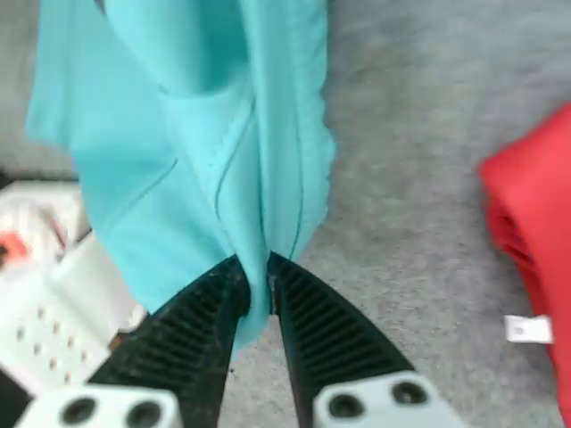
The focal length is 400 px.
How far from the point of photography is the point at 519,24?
0.140m

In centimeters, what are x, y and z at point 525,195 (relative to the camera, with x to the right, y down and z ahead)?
(8.7, -0.5, 14.5)

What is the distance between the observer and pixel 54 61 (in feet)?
0.585

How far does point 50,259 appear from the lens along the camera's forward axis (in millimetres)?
211

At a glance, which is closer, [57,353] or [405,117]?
[405,117]

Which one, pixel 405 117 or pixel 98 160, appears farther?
pixel 98 160

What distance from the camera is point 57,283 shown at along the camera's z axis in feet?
0.660

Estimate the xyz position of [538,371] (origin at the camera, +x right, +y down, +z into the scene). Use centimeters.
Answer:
(14.0, 8.7, 22.0)

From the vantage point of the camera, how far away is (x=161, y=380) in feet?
0.271

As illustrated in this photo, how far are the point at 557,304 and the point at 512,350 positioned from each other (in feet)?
0.234

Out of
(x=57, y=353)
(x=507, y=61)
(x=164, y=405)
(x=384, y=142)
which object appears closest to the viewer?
(x=164, y=405)

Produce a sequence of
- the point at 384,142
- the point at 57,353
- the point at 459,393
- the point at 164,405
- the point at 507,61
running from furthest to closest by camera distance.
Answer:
the point at 459,393 → the point at 57,353 → the point at 384,142 → the point at 507,61 → the point at 164,405

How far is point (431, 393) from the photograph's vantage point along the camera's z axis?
76 millimetres

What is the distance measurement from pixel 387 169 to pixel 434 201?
26mm

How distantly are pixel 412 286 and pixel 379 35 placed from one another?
0.122m

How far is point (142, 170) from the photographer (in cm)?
18.9

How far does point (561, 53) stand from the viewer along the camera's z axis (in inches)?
5.59

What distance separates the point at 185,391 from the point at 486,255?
0.159m

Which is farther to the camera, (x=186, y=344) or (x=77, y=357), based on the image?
(x=77, y=357)

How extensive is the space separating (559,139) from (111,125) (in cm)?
18.0

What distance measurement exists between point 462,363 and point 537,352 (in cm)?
3.8

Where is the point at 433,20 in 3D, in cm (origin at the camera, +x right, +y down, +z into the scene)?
(5.4, -6.7, 14.4)

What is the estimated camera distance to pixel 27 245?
21.6cm
